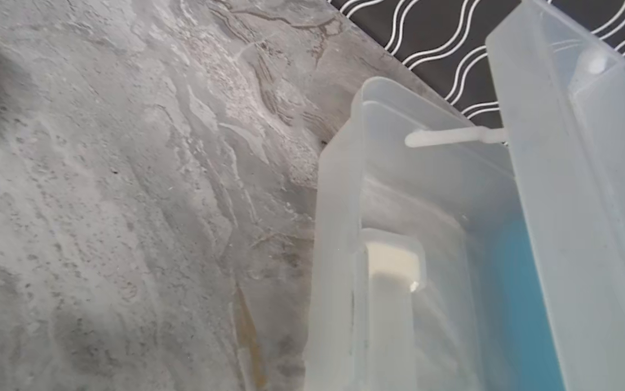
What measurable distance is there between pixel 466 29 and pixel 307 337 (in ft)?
1.016

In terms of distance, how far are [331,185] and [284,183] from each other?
0.092ft

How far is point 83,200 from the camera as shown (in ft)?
0.518

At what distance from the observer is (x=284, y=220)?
8.66 inches

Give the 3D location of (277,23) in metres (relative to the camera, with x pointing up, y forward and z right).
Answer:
(0.122, 0.301, -0.030)

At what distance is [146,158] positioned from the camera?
18.6cm

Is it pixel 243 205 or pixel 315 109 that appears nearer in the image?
pixel 243 205

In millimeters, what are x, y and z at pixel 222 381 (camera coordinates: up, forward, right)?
(-79, 163, -42)

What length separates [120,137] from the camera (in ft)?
0.598

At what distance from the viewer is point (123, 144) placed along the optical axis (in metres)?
0.182

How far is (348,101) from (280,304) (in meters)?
0.171

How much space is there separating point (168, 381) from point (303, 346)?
72 millimetres

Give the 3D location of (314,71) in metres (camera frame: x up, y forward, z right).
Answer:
(0.087, 0.300, -0.002)

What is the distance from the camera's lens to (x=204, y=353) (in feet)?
0.534

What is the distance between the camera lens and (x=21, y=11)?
0.179 meters

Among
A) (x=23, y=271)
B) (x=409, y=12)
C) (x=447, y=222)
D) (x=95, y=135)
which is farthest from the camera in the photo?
(x=409, y=12)

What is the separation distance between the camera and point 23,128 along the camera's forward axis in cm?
15.5

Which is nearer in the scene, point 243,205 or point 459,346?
point 243,205

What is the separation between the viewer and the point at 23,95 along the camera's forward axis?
6.37 inches

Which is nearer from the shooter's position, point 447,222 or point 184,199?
point 184,199

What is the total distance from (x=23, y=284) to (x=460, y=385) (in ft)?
0.811

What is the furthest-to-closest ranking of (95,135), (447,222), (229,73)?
(447,222), (229,73), (95,135)

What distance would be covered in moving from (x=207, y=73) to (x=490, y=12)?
10.42 inches
